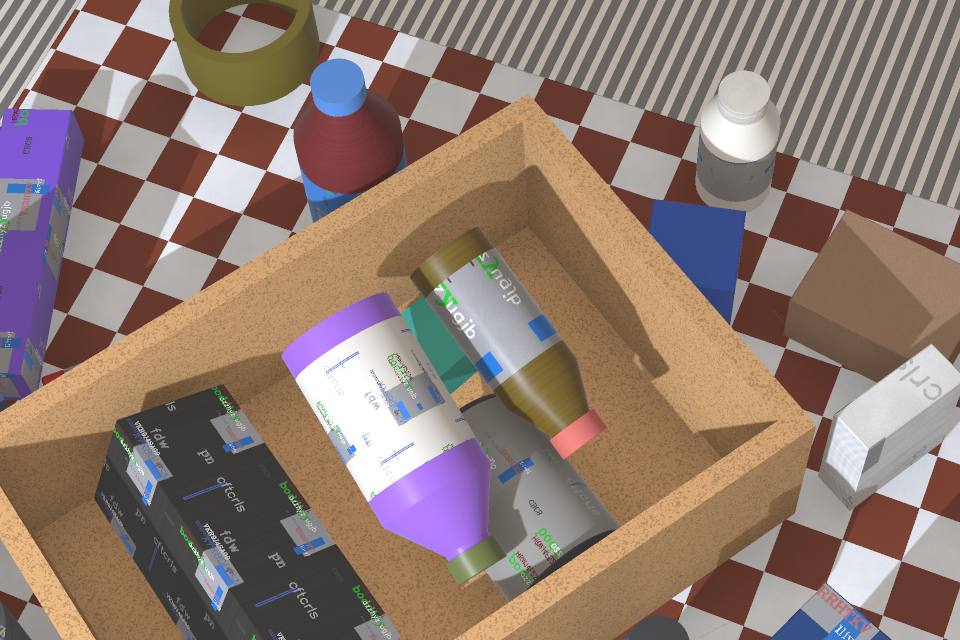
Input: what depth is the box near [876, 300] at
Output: Roughly 113.1 cm.
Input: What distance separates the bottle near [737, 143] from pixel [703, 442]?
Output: That's roughly 17.8 cm.
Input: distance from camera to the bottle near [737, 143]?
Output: The depth is 115.2 cm.
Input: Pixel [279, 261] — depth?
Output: The depth is 107.7 cm.
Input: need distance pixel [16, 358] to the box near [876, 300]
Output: 50.6 cm or so.
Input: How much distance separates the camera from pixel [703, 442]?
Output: That's 114.0 cm.
